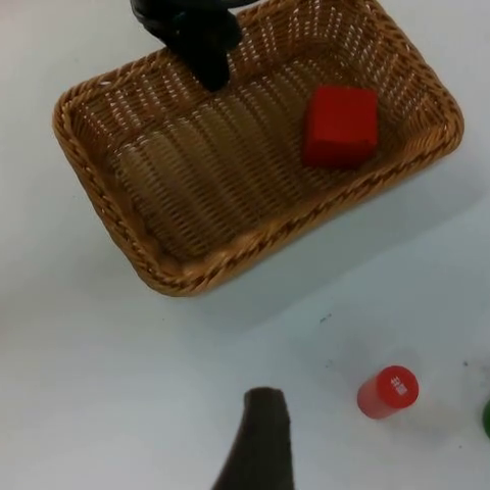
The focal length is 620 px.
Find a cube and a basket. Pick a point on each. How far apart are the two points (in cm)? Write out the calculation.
Cube: pixel (341, 125), depth ~ 49.0 cm
Basket: pixel (98, 174), depth ~ 47.2 cm
Gap in the image plane ~ 19.2 cm
Depth gap = 49.0 - 47.2 = 1.8 cm
Straight-line distance = sqrt(gap in the image plane**2 + depth gap**2) = sqrt(19.2**2 + 1.8**2) = 19.3 cm
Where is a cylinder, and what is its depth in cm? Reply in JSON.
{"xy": [388, 390], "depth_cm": 42.3}
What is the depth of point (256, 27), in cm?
53.4
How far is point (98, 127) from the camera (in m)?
0.517
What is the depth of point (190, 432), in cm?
46.5
